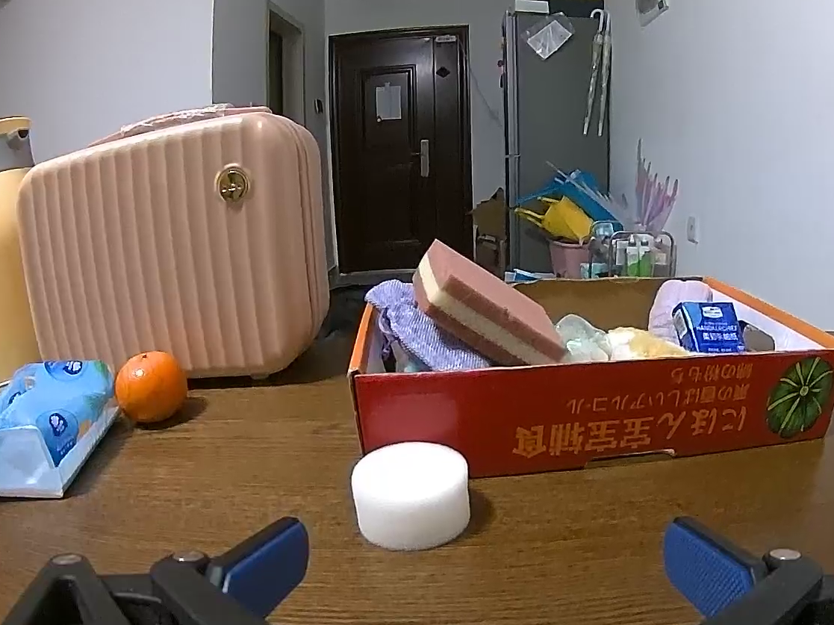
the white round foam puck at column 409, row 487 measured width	2.3 inches
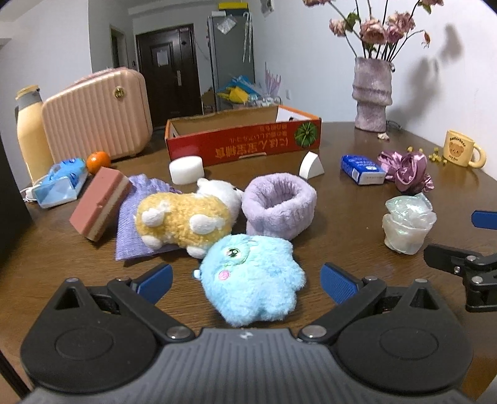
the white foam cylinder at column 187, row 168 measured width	2.3 inches
